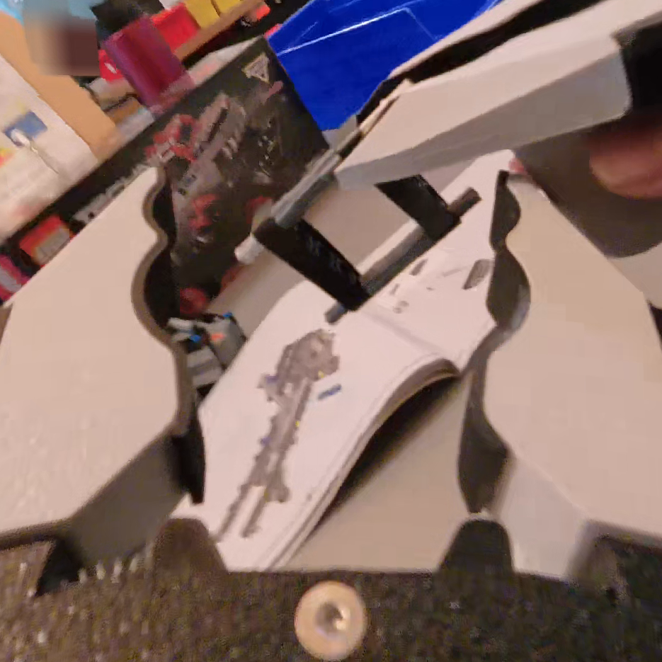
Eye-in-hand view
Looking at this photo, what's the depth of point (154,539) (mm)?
around 75 millimetres
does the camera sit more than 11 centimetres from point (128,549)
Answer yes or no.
no
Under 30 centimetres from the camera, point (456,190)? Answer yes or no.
no
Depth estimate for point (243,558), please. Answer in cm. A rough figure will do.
around 28 centimetres
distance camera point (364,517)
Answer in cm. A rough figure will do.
around 26 centimetres
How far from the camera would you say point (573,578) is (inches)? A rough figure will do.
around 3 inches
